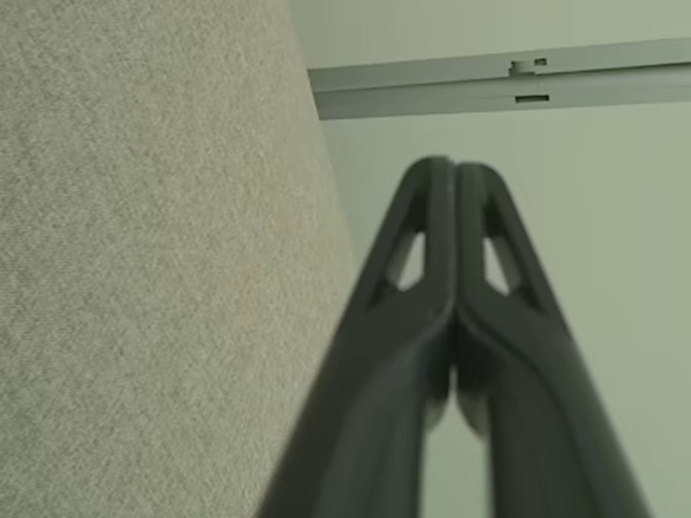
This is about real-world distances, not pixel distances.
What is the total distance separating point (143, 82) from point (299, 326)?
0.17 meters

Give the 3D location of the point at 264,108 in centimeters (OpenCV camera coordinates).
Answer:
(-3.6, -6.5, 35.4)

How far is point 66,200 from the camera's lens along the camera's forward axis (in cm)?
22.1

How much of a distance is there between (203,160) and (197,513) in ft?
0.39

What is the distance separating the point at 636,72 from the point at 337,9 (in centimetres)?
26.9

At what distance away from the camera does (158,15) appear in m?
0.26

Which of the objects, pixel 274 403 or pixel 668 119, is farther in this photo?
pixel 668 119

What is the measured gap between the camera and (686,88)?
2.267 feet

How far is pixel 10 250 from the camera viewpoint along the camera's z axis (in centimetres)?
20.2

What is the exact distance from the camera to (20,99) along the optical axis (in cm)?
20.3

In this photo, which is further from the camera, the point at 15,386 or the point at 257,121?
the point at 257,121

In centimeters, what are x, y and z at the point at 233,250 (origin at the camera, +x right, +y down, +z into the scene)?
(-4.3, -0.4, 32.1)

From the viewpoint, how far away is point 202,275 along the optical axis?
0.29 metres

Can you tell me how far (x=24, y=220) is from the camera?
0.676 feet

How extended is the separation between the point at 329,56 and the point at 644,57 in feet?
0.93

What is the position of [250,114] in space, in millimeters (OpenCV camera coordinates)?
(-40, -60, 341)

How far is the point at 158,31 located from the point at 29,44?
6.6cm

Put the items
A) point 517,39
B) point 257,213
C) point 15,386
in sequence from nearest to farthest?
1. point 15,386
2. point 257,213
3. point 517,39

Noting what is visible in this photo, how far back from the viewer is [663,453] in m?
1.09

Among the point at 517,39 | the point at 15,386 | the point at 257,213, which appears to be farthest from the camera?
the point at 517,39

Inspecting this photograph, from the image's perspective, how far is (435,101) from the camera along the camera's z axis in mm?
756

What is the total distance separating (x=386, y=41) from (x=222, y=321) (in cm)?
47.0

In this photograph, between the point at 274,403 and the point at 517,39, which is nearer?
the point at 274,403
